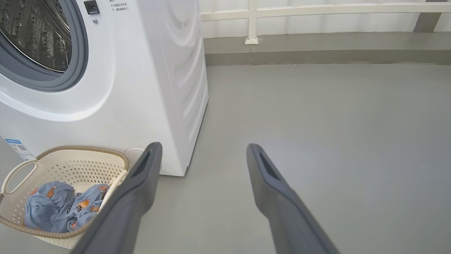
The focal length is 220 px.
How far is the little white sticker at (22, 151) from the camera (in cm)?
66.8
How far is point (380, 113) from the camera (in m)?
0.70
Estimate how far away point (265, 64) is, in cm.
108.2
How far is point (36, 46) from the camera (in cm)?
55.7
